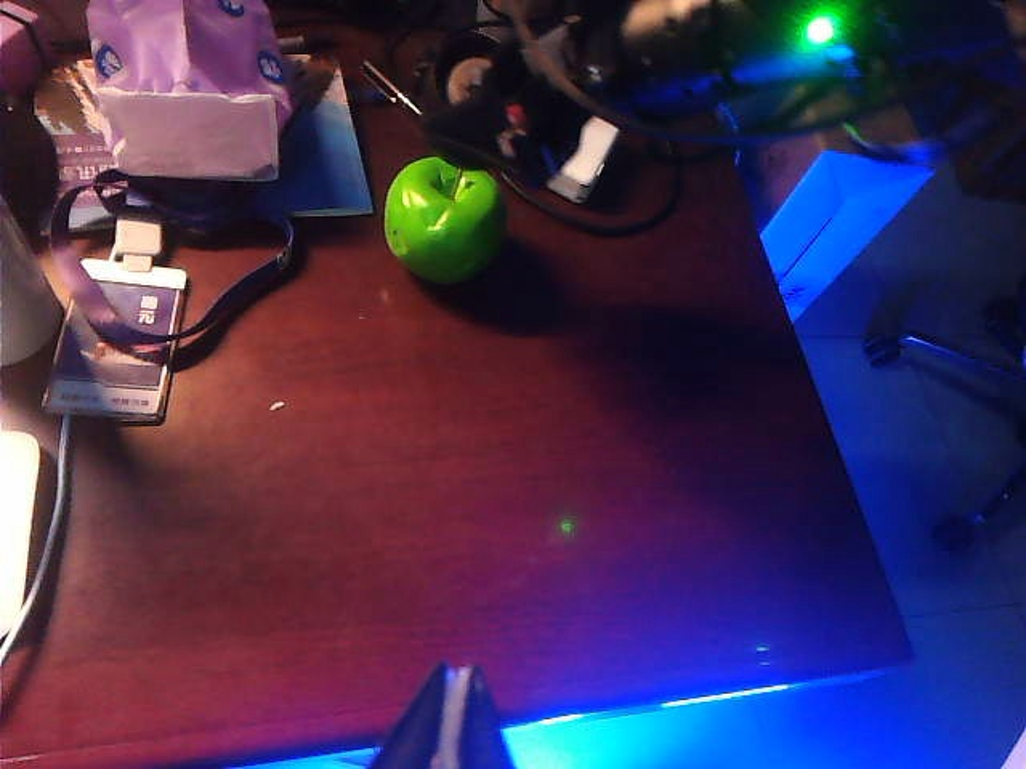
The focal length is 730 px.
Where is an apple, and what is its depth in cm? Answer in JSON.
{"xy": [444, 217], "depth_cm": 45.1}
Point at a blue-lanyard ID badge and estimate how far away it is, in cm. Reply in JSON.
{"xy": [117, 335], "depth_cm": 42.8}
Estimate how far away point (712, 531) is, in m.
0.46
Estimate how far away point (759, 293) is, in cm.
56.9
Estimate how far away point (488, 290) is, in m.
0.52
